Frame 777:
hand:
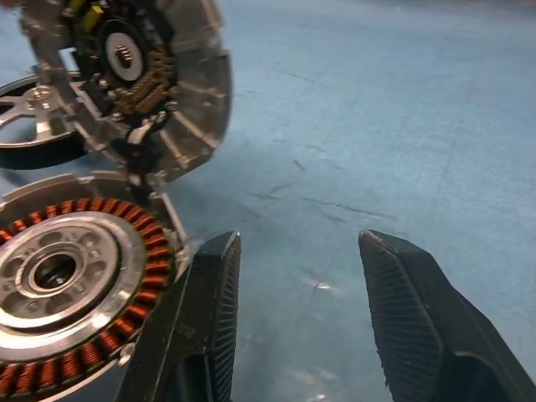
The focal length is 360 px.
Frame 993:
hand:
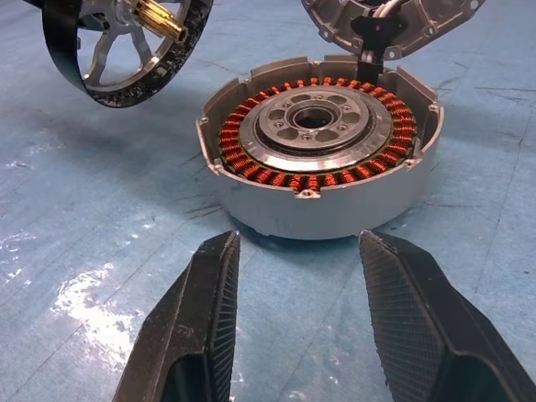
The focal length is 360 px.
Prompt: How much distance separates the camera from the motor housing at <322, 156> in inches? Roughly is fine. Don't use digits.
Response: five inches

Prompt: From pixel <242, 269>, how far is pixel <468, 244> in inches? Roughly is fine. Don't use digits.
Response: three inches

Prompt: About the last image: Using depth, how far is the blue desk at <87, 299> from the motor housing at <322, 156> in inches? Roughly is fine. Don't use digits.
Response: four inches

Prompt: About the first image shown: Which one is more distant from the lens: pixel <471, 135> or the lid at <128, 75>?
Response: pixel <471, 135>

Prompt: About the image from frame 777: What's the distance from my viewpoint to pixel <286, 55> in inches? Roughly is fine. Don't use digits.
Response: twelve inches

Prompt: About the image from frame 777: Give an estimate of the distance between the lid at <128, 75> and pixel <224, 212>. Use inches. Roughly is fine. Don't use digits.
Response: three inches

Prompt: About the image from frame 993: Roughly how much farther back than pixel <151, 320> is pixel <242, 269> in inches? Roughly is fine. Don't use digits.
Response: three inches

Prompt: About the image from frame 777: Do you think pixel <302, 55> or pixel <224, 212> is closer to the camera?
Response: pixel <224, 212>

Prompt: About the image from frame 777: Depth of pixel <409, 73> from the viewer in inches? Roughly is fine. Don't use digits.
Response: eleven inches

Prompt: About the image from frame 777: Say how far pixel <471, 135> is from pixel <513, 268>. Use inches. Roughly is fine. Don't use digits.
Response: four inches

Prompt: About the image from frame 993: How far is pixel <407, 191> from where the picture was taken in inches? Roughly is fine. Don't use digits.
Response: five inches

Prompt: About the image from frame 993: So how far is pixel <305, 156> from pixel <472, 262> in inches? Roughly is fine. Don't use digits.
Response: three inches

